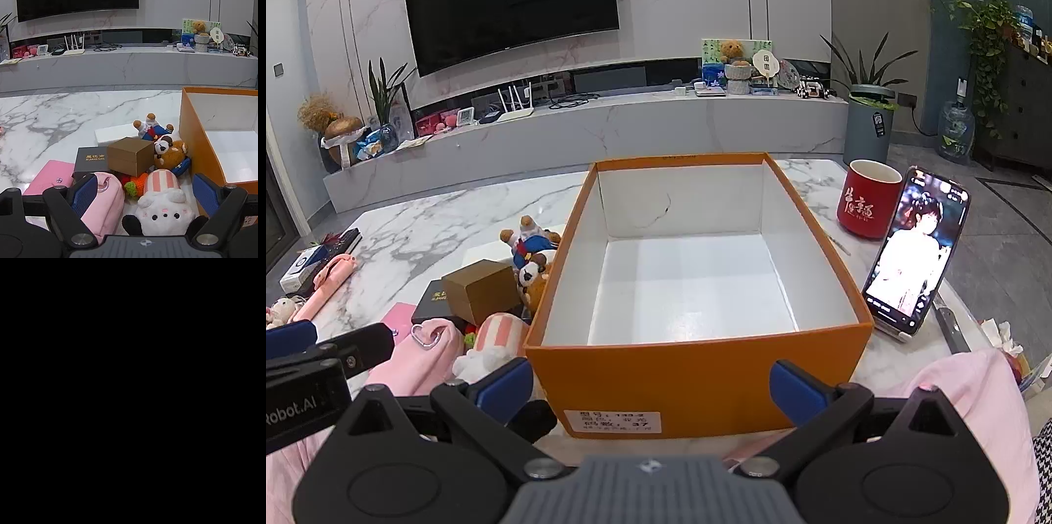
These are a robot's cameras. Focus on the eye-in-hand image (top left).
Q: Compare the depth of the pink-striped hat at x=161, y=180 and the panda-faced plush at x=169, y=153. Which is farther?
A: The panda-faced plush.
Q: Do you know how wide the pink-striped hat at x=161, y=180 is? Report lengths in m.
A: About 0.045 m.
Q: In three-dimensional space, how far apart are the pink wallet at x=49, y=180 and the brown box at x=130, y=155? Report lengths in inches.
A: About 6.4 in.
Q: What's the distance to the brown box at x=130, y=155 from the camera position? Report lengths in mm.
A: About 320 mm.
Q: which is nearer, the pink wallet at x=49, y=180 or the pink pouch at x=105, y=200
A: The pink pouch.
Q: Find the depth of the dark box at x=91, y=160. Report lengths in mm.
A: About 375 mm.
